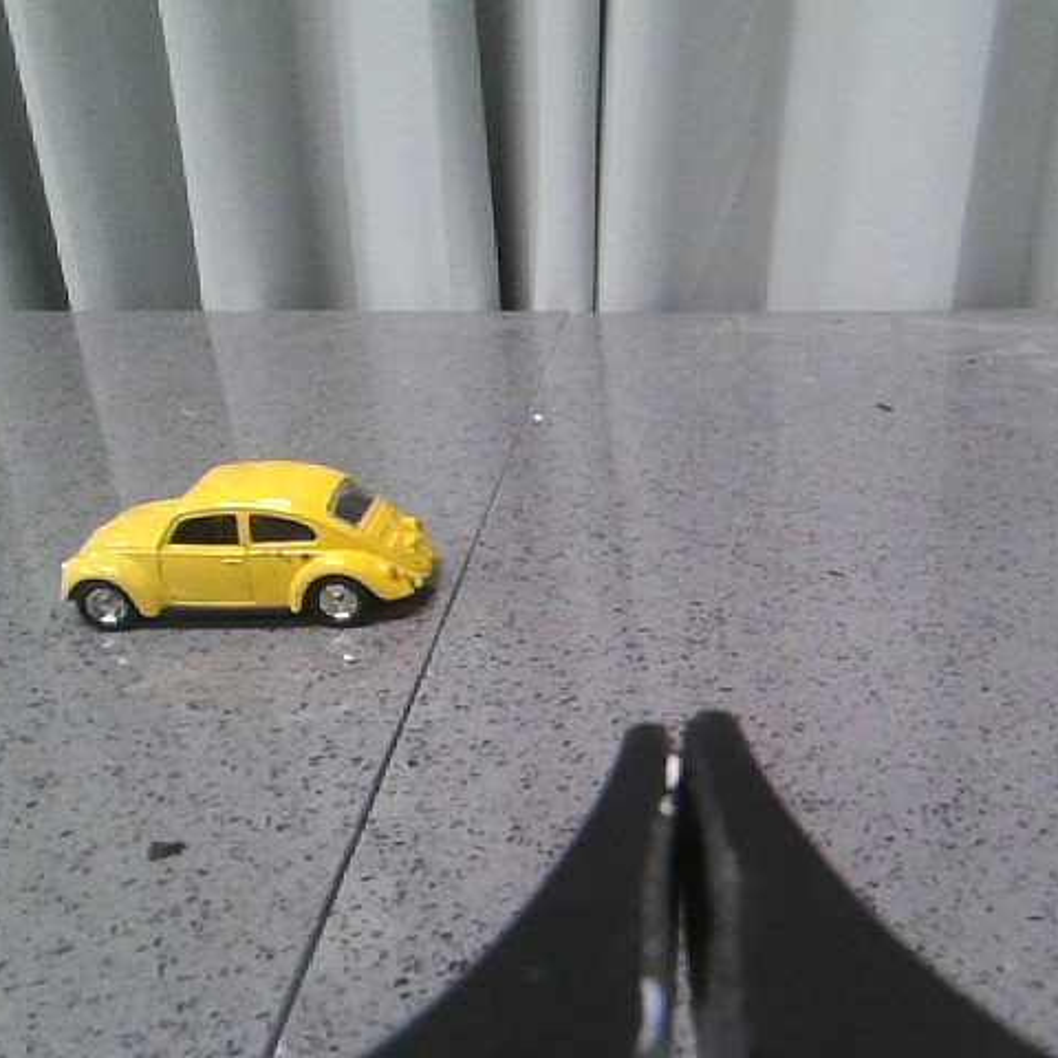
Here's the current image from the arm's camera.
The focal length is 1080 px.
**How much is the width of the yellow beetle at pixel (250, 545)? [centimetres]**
~4.8 centimetres

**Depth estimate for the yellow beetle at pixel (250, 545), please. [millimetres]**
~319 millimetres

